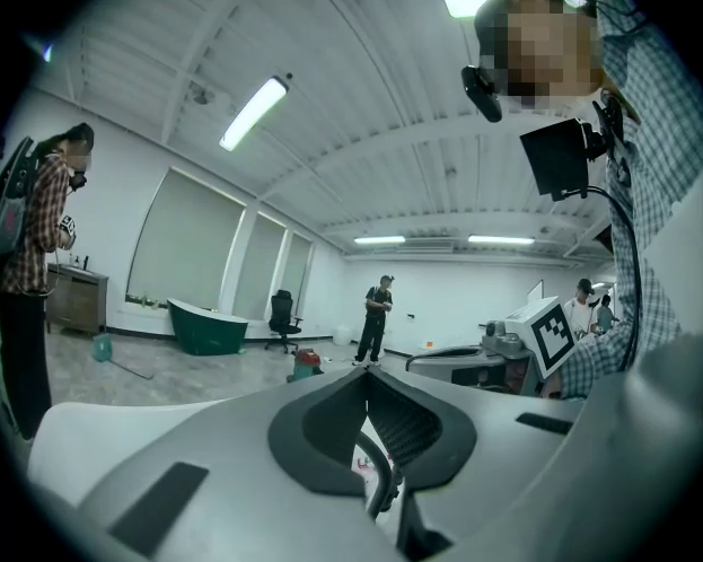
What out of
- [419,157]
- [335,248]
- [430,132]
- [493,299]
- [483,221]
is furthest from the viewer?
[335,248]

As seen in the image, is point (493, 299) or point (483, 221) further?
point (493, 299)

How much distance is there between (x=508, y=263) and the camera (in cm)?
325.0

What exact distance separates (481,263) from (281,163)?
4893mm

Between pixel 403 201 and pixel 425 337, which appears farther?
pixel 425 337

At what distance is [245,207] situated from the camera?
313.9cm

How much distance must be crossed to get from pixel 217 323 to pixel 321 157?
2996mm

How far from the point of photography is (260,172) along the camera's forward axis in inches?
104.48

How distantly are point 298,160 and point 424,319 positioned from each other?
431.5 centimetres

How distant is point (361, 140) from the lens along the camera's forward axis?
6.032 feet

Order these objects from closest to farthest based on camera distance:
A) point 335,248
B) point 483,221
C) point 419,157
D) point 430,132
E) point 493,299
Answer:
1. point 430,132
2. point 419,157
3. point 483,221
4. point 493,299
5. point 335,248

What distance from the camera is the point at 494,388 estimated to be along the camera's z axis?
13.4cm

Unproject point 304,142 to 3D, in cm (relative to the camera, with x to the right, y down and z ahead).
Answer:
(-69.6, -196.0, 198.6)

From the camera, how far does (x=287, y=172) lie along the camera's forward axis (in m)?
2.635

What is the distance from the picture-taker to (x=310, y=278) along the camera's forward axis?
4521mm

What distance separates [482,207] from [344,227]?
307.9 centimetres

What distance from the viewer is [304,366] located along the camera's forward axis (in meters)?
1.933

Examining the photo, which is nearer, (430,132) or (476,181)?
(430,132)

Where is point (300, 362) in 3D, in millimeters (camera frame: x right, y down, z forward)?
(-639, 1016, 1955)

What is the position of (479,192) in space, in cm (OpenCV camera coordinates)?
(207.1, -147.2, 216.8)

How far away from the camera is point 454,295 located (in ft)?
12.616

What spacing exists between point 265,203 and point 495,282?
5803 millimetres

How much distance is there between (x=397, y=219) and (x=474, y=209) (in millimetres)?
1576
